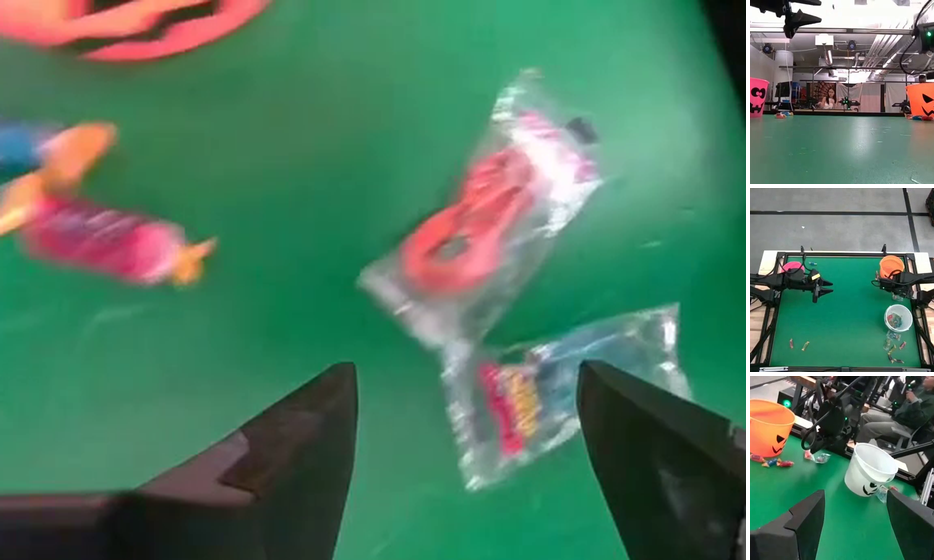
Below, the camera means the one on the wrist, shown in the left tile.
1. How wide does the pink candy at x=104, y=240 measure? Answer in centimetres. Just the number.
1.8
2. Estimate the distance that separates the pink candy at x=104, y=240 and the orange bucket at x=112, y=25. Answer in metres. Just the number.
0.056
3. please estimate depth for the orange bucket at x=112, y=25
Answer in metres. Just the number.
0.137
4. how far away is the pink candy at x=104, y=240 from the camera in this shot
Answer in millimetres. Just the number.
142
